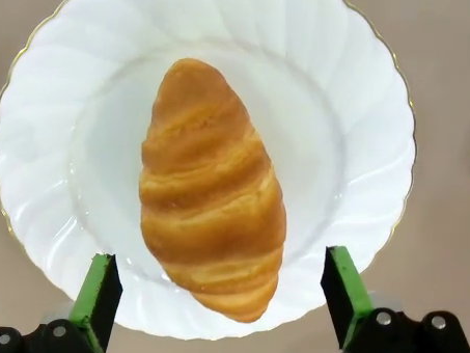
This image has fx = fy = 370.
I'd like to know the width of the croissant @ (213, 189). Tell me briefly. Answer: A gripper closing on the croissant @ (213, 189) needs an opening of about 63 mm.
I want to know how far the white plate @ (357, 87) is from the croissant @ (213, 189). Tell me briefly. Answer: The direct distance between the white plate @ (357, 87) and the croissant @ (213, 189) works out to 85 mm.
